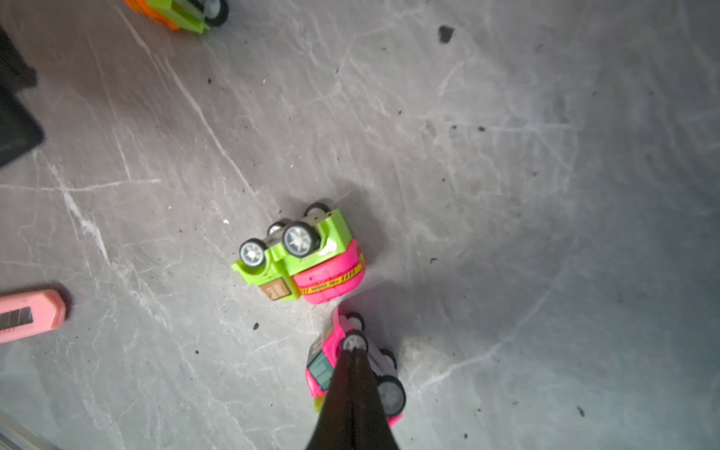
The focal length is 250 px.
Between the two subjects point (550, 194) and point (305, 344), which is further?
point (305, 344)

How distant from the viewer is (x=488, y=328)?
0.12 m

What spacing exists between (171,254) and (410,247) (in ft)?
0.44

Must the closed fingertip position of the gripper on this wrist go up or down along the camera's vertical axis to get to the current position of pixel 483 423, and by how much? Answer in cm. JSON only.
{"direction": "down", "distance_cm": 4.1}

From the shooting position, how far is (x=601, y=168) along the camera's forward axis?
10.2 centimetres

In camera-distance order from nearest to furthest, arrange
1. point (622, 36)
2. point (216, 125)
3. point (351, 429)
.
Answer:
1. point (351, 429)
2. point (622, 36)
3. point (216, 125)

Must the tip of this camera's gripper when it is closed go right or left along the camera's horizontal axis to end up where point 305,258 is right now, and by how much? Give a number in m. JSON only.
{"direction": "left", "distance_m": 0.017}

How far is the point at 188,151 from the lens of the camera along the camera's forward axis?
137 millimetres

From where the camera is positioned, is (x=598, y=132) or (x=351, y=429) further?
(x=598, y=132)

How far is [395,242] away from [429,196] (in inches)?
1.00

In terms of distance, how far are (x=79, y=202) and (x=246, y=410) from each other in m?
0.16

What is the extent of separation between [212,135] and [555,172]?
16.3cm

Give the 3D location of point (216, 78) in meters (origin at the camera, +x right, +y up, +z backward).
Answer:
(-0.069, 0.067, -0.130)

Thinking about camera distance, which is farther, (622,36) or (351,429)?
(622,36)

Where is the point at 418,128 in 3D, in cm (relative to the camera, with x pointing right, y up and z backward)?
(3.0, 3.8, -11.3)

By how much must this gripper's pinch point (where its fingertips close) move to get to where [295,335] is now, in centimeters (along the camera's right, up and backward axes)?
(-2.9, -0.8, -4.1)

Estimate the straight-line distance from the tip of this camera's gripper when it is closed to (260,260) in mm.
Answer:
51

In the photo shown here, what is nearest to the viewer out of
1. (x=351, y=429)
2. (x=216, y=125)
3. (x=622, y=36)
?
(x=351, y=429)

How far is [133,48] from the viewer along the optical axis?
13.8 centimetres

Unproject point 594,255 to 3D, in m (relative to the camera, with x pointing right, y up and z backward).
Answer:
(0.101, -0.015, -0.105)

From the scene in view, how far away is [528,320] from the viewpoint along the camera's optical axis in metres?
0.11

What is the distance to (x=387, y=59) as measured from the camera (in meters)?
0.11

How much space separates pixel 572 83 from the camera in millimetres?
101

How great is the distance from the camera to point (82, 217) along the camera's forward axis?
15.6 centimetres

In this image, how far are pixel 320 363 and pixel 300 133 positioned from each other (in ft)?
0.32

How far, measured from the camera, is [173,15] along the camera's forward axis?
11.2cm

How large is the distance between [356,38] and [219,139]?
8.3cm
